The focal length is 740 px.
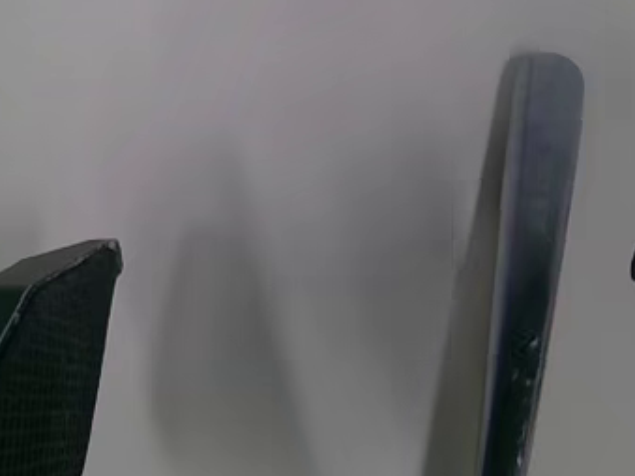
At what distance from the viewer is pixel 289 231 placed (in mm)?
132

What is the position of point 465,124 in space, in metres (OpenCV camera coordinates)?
(0.028, -0.022, 0.144)

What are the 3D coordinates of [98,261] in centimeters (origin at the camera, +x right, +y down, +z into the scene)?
(-2.7, 0.3, 9.1)

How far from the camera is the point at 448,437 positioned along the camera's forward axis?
123mm

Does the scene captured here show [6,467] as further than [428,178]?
No

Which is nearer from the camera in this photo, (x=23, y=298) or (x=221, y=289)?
(x=23, y=298)

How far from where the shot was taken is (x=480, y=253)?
0.443 ft

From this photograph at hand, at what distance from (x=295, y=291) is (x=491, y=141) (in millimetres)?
49

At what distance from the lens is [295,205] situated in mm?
134

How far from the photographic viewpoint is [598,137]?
14.6 centimetres

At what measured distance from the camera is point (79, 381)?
3.30 inches

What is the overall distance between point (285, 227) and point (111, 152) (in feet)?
0.11

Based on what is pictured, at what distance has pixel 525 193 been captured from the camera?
0.444ft

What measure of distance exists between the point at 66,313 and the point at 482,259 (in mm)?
79

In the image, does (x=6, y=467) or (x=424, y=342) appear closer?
(x=6, y=467)

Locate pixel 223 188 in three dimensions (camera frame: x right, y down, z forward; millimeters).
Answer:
(-17, -9, 133)

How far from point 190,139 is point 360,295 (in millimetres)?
42

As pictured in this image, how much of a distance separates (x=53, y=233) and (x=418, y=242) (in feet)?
0.21

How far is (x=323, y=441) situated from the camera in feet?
0.40

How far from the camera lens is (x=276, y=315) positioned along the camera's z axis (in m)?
0.13

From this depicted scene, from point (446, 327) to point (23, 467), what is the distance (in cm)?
7.9
